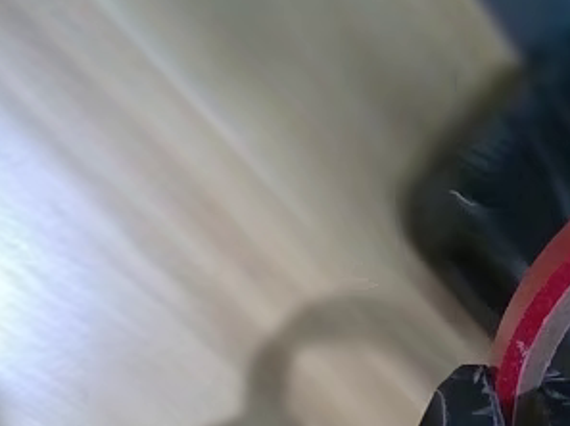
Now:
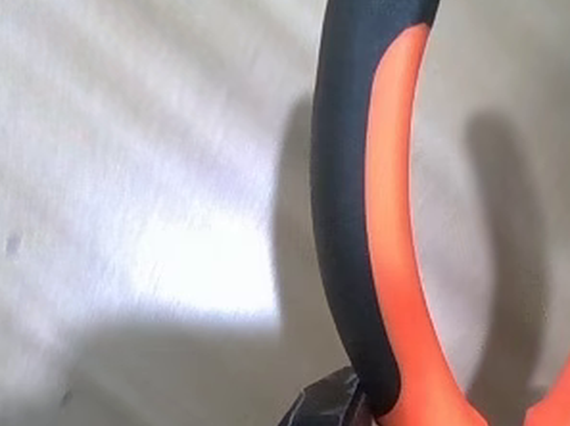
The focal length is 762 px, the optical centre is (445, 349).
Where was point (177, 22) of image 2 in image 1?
out of view
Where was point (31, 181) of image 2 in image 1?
out of view
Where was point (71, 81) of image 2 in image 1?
out of view
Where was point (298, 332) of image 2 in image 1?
out of view
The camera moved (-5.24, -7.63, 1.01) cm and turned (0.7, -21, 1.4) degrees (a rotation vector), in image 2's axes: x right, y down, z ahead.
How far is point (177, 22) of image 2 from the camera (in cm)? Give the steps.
Match in image 1: out of view, so can't triangulate
Depth by eye ≈ 15.4 cm
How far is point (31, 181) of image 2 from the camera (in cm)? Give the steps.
Match in image 1: out of view, so can't triangulate
Depth by eye ≈ 14.3 cm
